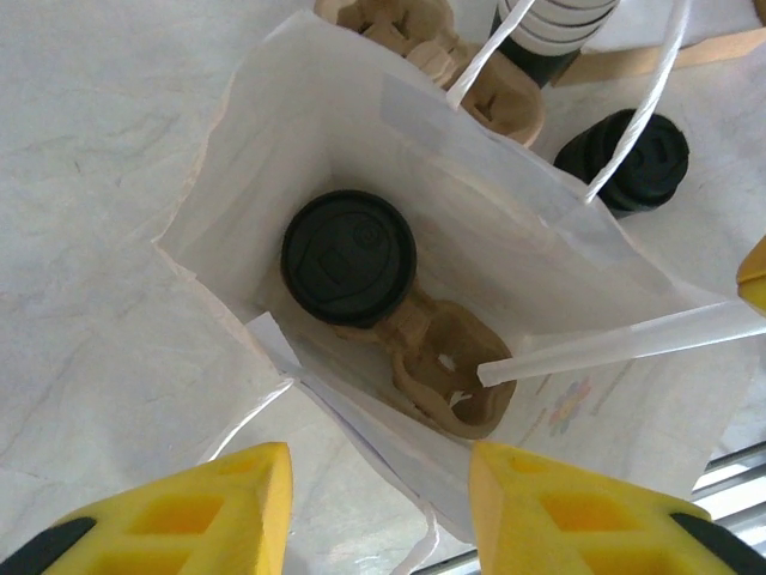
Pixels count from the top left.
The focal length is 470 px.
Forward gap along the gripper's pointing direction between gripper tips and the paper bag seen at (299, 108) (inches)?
roughly 7.2 in
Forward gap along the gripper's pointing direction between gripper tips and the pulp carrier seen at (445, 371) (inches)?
roughly 11.0 in
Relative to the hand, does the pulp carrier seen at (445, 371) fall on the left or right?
right
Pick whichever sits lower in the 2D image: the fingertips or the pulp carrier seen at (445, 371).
the fingertips
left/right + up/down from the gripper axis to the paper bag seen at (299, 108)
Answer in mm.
left 38 mm and up 51 mm
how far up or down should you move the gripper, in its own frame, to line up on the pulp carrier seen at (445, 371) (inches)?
down 7.1 in
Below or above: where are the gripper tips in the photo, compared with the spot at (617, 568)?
above
